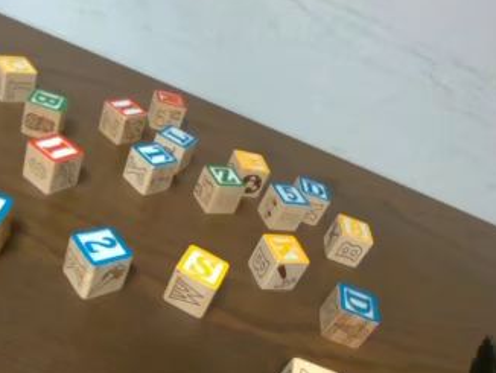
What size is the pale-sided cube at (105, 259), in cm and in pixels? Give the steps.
True span: about 4.3 cm
Edges: (65, 269), (131, 253)
Apparent span = sqrt((131 - 65)^2 + (269 - 253)^2) = 68 px
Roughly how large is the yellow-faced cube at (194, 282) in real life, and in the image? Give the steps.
True span: about 4.1 cm
Edges: (181, 307), (210, 252)
Apparent span = sqrt((210 - 181)^2 + (307 - 252)^2) = 62 px
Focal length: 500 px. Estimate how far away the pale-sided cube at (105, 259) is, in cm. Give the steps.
Depth = focal length * true span / apparent span = 500 * 4.3 / 68 = 31.6 cm
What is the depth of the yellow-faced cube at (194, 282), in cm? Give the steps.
Depth = focal length * true span / apparent span = 500 * 4.1 / 62 = 33.1 cm
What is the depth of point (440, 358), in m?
0.388
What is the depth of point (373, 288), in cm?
42.8
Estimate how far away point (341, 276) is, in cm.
42.5
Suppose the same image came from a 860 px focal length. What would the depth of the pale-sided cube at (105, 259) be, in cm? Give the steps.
Depth = focal length * true span / apparent span = 860 * 4.3 / 68 = 54.4 cm
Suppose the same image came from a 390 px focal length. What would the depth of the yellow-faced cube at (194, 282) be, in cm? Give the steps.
Depth = focal length * true span / apparent span = 390 * 4.1 / 62 = 25.8 cm
